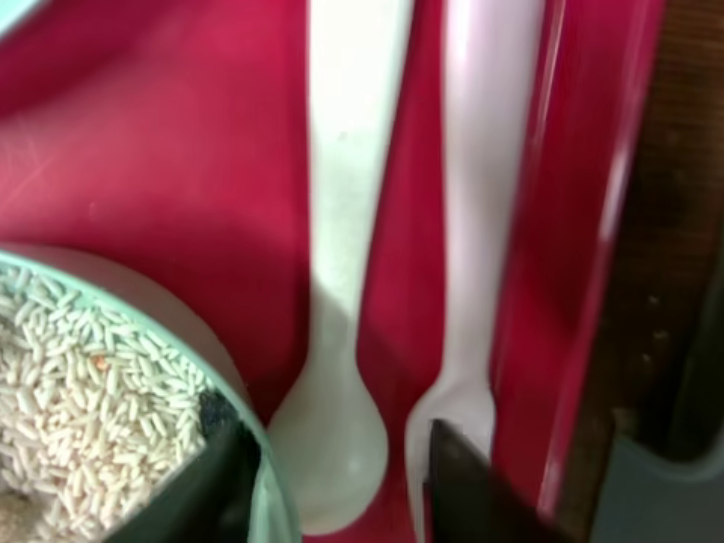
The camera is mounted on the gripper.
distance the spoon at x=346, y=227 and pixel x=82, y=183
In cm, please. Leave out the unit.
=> 6.1
